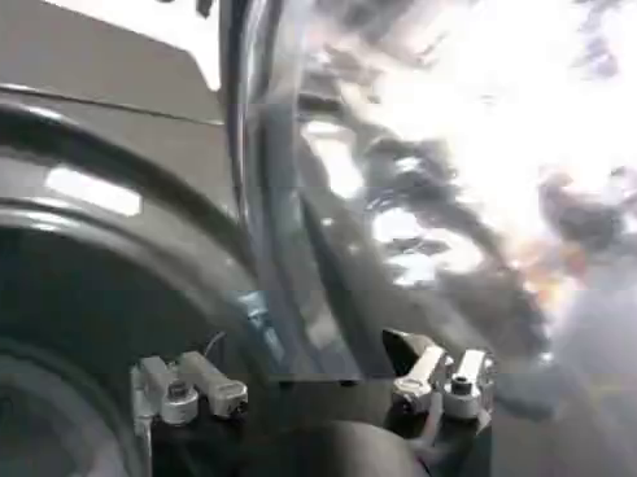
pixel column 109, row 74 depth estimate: 45.1 centimetres
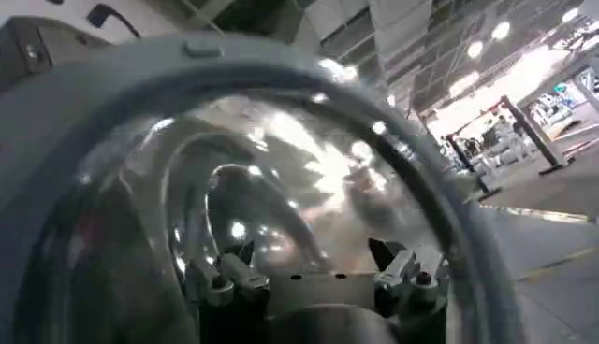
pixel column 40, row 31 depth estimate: 42.5 centimetres
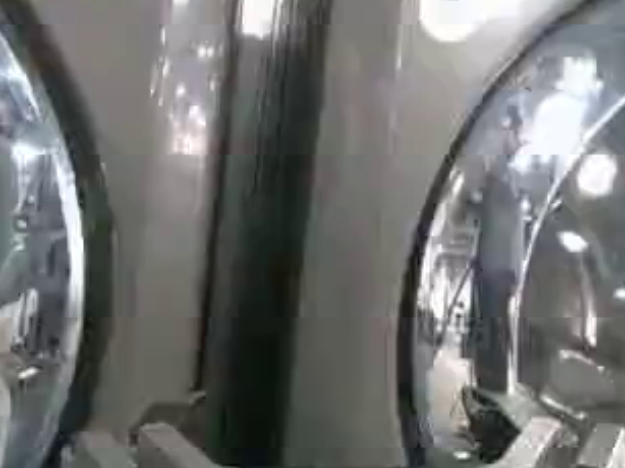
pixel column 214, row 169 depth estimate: 49.0 centimetres
